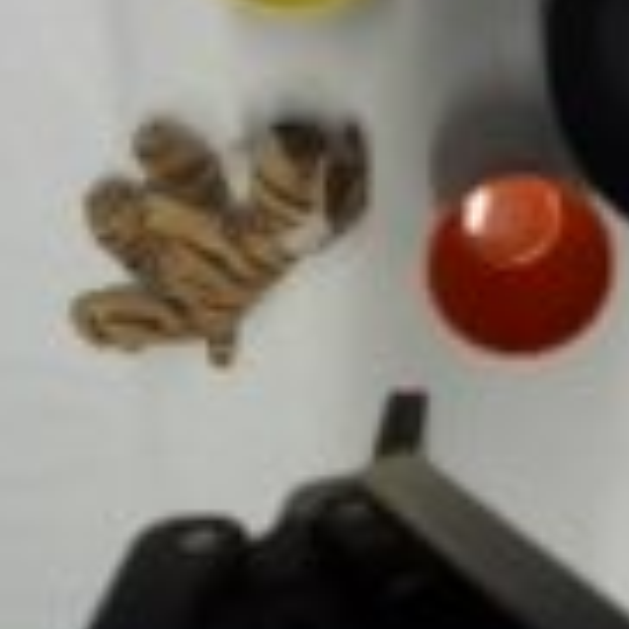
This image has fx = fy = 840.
Quick sanity check: the orange cup at pixel <521, 266> more than 0.59 m out from the camera? -> No.
What's the distance to the tiger at pixel <217, 231> from the camera position? (in m) -> 0.370 m.
How much depth separates the spot at pixel <328, 224> from the spot at pixel <487, 445>? (in m) -> 0.092 m.
Along the viewing direction, how far away is the spot at pixel <114, 473>? (in m) -> 0.499 m.
